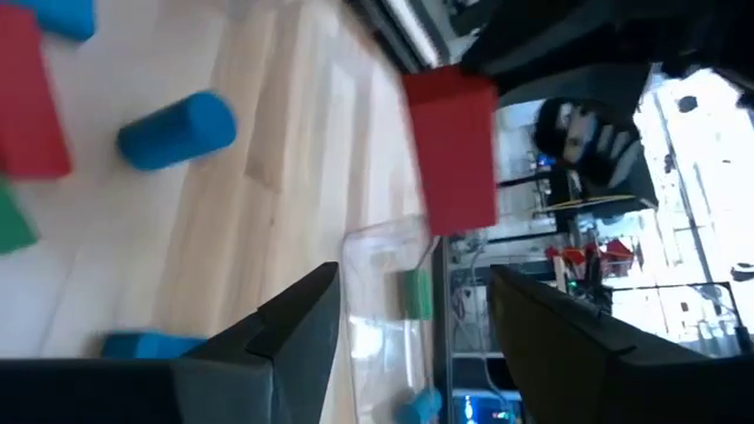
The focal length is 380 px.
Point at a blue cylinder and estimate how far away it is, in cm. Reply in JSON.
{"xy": [186, 130], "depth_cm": 18.4}
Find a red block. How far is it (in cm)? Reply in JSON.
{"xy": [451, 95], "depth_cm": 12.8}
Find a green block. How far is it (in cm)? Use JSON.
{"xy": [17, 234], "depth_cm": 15.3}
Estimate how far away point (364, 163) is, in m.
0.45
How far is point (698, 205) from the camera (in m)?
3.55
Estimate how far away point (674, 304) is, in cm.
349.3
